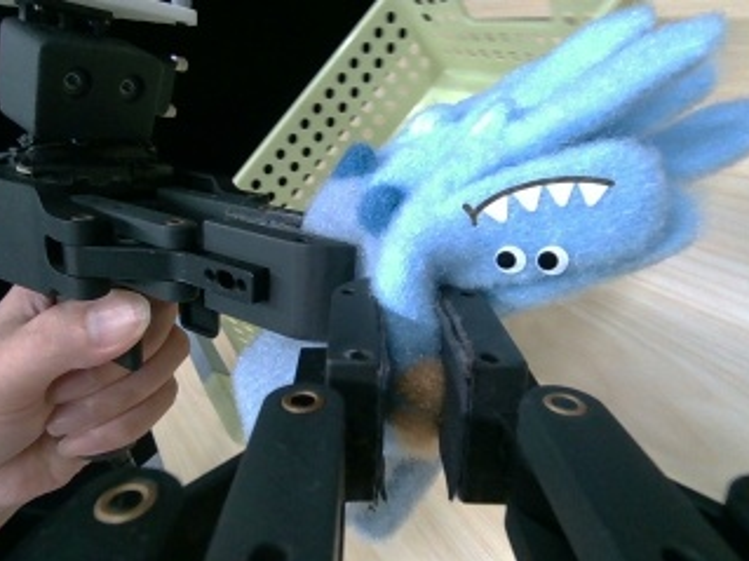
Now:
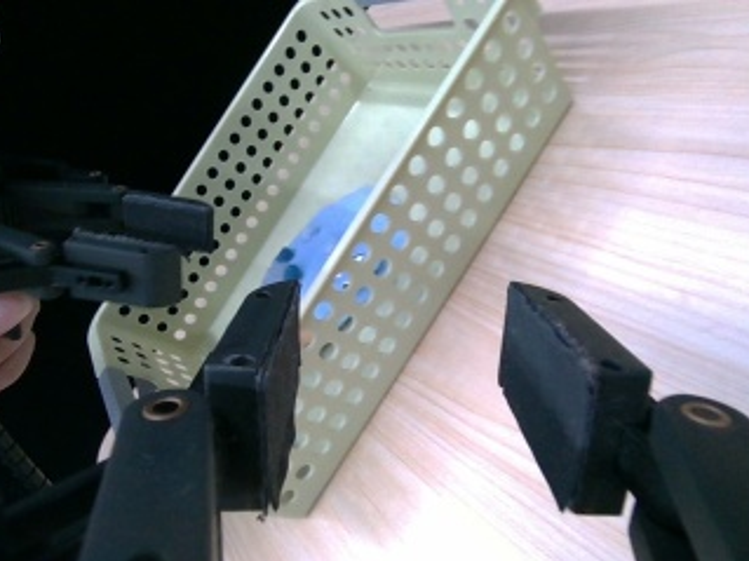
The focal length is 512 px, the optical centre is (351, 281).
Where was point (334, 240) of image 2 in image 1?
hidden
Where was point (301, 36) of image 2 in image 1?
[391, 17]
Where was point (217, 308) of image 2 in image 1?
hidden
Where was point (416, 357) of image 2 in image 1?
hidden
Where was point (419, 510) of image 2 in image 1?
hidden
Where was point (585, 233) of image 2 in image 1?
hidden
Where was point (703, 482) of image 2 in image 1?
on the gripper
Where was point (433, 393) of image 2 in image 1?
hidden
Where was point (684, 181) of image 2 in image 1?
out of view
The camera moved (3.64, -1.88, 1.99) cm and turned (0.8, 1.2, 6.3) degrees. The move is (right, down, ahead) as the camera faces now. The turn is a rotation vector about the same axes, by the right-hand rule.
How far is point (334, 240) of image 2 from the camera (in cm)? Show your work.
Same point in image 1: hidden, so can't triangulate
Depth by eye ≈ 32.0 cm
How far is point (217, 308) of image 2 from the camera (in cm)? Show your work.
Same point in image 1: hidden, so can't triangulate
Depth by eye ≈ 40.5 cm
